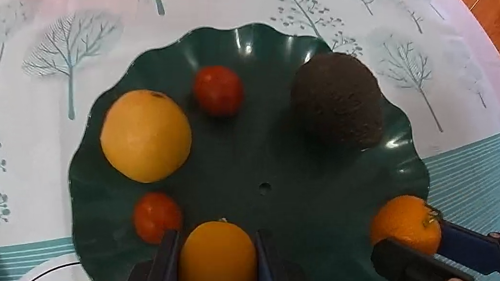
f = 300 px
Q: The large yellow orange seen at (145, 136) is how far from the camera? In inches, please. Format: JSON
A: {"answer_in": 6.0}
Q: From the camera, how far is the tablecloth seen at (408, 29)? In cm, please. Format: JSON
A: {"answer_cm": 27.0}
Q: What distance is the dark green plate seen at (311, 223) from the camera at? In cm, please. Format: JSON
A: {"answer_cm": 18.4}
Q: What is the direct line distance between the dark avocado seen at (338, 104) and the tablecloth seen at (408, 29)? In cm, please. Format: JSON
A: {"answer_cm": 22.6}
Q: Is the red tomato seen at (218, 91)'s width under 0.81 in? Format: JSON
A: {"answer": false}
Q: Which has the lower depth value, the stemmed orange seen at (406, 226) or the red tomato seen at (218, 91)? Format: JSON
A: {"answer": "stemmed orange"}
